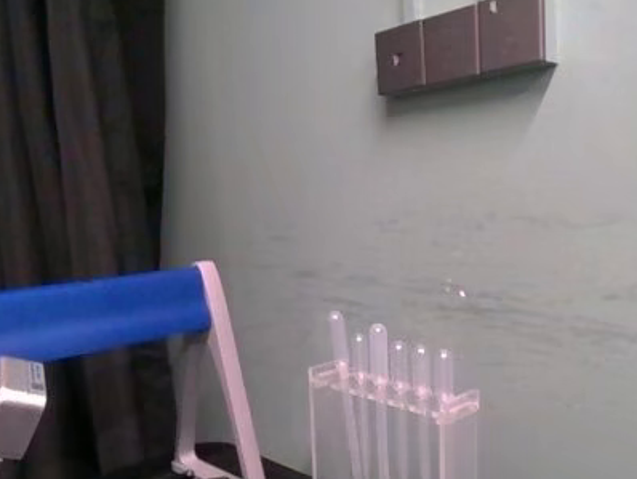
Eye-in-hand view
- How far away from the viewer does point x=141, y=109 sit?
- Approx. 49.8 inches.
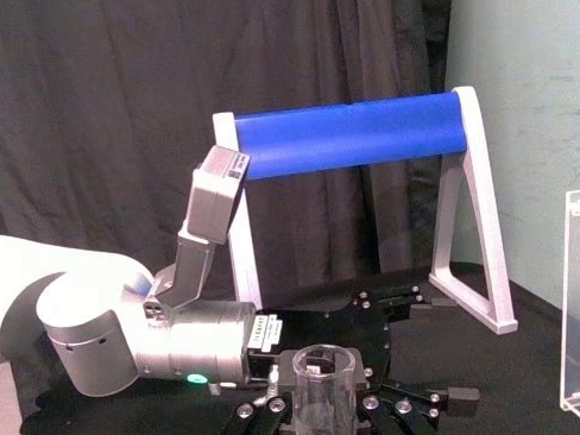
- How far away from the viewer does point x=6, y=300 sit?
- Approx. 13.7 inches.
